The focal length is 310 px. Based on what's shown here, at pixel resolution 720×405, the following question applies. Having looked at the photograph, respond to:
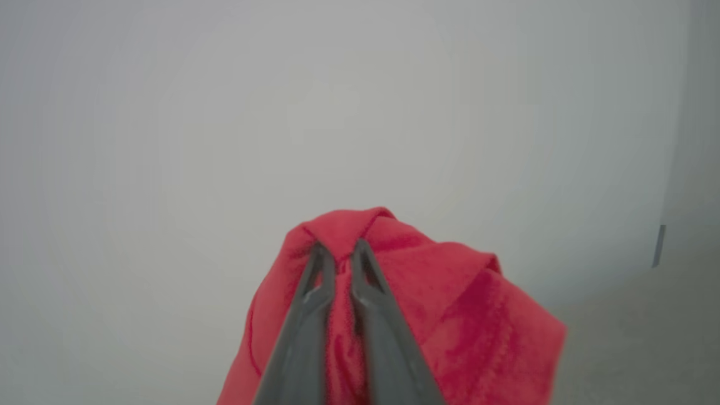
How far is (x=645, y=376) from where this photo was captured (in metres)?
0.380

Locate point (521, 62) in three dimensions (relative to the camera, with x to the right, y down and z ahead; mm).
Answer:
(237, -206, 454)

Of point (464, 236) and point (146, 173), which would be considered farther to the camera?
point (464, 236)

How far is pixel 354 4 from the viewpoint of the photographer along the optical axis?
1.306 feet

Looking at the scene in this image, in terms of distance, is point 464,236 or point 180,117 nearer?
point 180,117

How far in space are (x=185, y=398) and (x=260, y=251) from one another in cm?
28.9

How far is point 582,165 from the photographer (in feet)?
1.796

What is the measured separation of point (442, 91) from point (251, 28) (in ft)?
0.908

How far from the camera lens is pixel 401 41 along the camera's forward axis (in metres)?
0.419

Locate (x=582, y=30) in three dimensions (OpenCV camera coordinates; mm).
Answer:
(326, -253, 449)

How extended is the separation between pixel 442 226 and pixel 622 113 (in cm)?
35.5

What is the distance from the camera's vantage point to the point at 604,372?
0.400 metres

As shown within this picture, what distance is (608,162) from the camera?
558 mm

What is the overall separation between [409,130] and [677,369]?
46.1 cm

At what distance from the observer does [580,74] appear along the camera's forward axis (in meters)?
0.475

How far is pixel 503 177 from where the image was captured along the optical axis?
1.718 feet

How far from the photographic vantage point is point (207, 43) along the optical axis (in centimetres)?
37.5

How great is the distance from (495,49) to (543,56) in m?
0.078

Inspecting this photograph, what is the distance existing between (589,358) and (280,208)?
19.04 inches

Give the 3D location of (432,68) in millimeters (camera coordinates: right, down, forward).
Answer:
(102, -190, 438)
